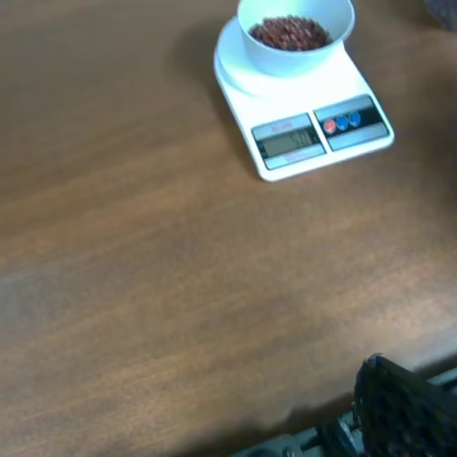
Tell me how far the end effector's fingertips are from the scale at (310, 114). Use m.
roughly 0.421 m

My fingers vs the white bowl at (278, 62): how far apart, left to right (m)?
0.112 m right

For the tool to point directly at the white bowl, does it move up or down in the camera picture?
up

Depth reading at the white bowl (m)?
roughly 0.426 m

